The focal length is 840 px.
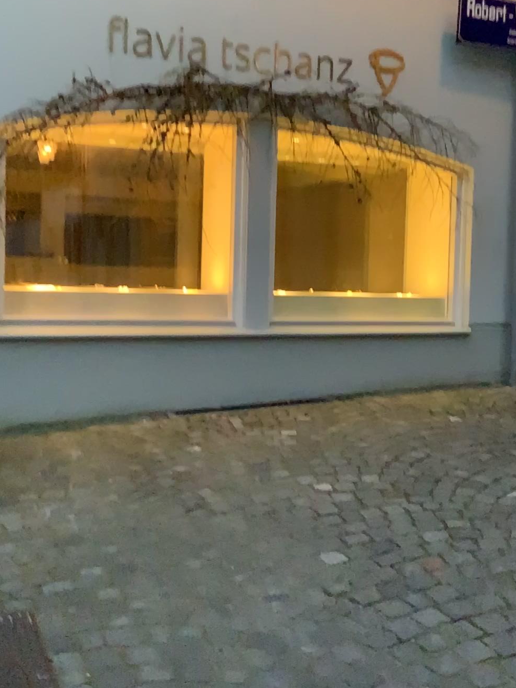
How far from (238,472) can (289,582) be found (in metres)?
1.11

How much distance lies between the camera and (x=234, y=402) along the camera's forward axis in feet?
16.5

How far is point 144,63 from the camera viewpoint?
15.7ft

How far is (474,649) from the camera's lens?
8.00 ft

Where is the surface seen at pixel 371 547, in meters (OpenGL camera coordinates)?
(0.41, -0.73, -3.09)

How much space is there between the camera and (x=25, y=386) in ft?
15.6

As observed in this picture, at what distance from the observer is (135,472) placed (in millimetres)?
3865

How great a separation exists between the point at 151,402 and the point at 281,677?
277 centimetres

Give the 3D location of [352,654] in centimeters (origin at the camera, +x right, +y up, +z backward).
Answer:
(26, -87, -241)

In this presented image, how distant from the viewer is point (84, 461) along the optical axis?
4013 millimetres

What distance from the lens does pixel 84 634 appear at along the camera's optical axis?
2.47m

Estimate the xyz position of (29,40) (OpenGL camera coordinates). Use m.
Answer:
(-1.28, 1.70, -4.55)

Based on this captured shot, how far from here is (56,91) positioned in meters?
4.63

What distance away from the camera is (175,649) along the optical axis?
240 centimetres
